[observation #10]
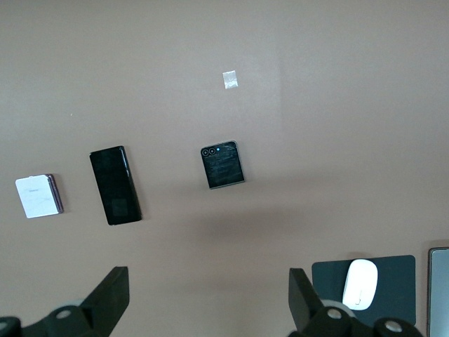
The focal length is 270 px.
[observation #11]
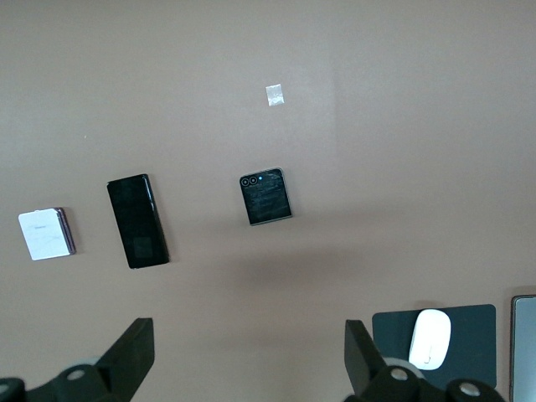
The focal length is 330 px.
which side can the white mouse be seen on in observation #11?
right
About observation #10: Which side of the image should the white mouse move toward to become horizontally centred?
left
